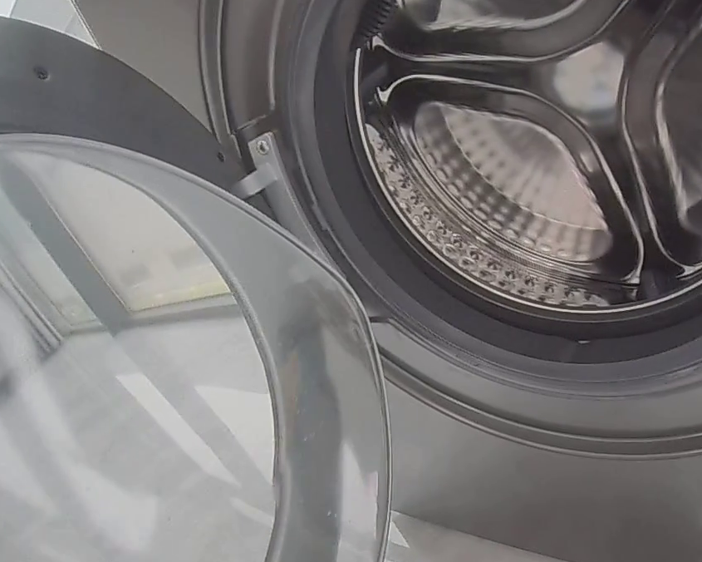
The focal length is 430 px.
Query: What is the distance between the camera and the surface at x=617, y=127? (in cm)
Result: approximately 42.2 cm
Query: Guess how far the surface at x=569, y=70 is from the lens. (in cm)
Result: approximately 42.8 cm
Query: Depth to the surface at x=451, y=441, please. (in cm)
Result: approximately 38.7 cm
